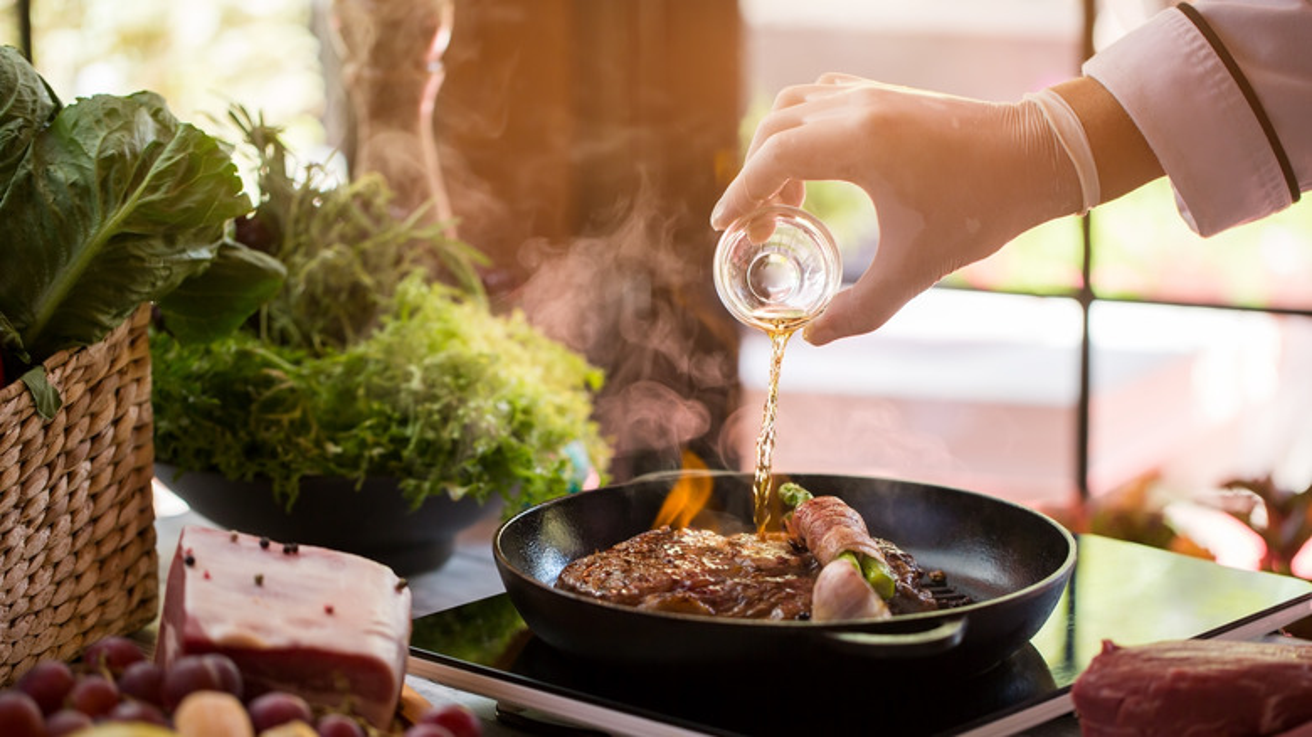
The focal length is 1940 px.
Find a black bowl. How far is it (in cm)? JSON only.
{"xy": [333, 517], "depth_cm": 113.4}
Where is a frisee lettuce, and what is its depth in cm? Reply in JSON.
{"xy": [370, 360], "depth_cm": 121.6}
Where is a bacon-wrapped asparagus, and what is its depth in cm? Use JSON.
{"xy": [855, 552], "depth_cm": 93.0}
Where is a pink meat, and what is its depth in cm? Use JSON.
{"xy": [291, 618], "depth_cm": 84.0}
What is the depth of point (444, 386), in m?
1.20
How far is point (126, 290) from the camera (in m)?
0.97
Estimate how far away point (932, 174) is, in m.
1.03
